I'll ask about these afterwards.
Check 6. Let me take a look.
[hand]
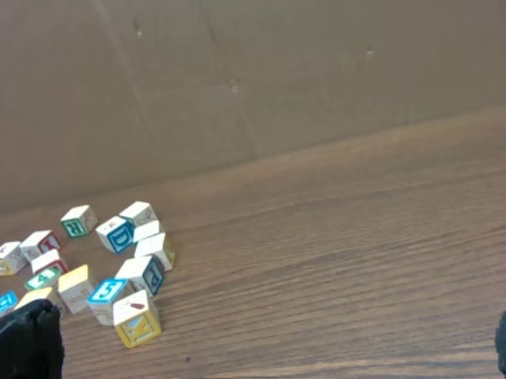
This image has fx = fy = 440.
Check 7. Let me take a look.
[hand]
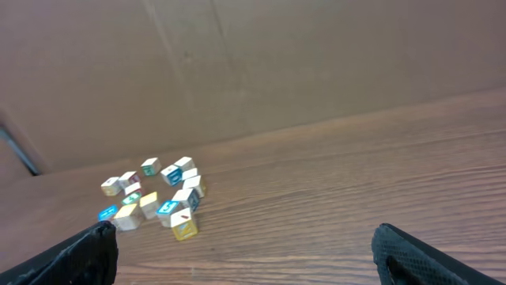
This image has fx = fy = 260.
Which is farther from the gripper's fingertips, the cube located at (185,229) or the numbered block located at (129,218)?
numbered block

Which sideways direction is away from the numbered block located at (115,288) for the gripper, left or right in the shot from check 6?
right

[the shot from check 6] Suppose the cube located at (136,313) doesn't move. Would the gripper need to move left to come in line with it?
Yes

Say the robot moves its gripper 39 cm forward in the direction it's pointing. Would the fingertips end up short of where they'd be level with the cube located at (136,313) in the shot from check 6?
No

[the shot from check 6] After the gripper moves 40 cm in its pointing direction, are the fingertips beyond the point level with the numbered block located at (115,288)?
Yes

